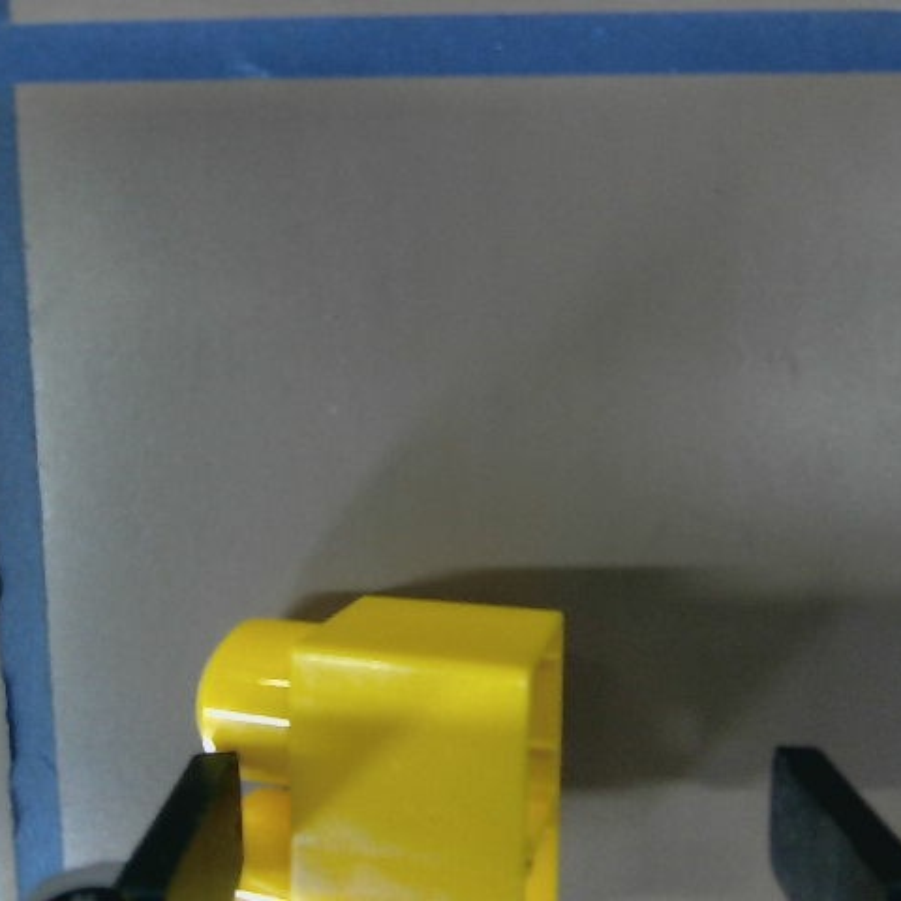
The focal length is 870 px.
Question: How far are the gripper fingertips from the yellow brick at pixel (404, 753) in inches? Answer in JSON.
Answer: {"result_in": 1.4}

